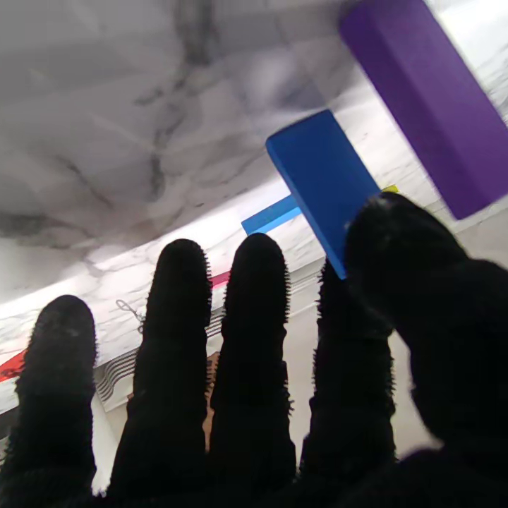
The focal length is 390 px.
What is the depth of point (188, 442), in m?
0.086
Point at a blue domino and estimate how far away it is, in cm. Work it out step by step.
Position in the image: (324, 180)
Endpoints: (300, 211), (367, 170)
Span in the image = √((367 − 300)² + (211 − 170)²) = 79 px
Real span ≈ 1.9 cm
Distance from the camera = focal length × real span ÷ span in the image = 390 × 1.9 ÷ 79 = 9.4 cm
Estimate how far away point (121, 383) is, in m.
0.608
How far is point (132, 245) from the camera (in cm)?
13.7
